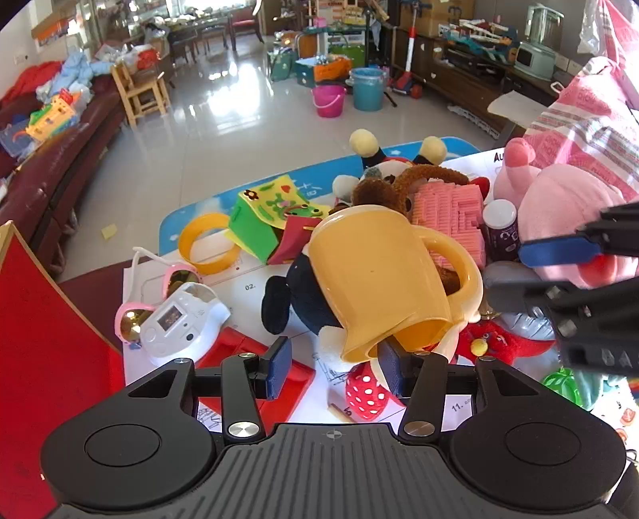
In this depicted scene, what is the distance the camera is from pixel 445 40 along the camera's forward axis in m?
1.374

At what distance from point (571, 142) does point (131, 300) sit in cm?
66.4

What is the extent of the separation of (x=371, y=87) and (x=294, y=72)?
3.192ft

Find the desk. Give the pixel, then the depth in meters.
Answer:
(91, 296), 0.388 meters

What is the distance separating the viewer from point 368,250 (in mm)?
161

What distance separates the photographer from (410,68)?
177.0 centimetres

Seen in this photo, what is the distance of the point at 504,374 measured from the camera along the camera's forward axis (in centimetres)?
7.6

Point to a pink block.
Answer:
[451, 208]

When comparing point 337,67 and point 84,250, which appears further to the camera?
point 337,67

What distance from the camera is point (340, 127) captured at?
1.564 m

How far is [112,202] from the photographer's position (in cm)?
129.7

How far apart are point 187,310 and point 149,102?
255.1 cm

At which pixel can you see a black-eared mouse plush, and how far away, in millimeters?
(295,296), 246 millimeters

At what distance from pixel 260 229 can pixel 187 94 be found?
2.785 meters

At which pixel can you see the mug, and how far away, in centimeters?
[379,279], 15.1 centimeters

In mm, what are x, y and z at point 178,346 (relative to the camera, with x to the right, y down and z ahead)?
(-129, 78, 243)

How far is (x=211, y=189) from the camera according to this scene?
1266mm

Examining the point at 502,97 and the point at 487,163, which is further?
the point at 502,97

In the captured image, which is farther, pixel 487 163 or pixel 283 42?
pixel 283 42

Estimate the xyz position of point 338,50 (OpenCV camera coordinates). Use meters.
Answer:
(0.140, -1.749, 2.055)

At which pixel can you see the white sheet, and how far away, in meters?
(254, 287), 0.328 meters

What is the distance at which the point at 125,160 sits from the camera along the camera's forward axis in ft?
5.226
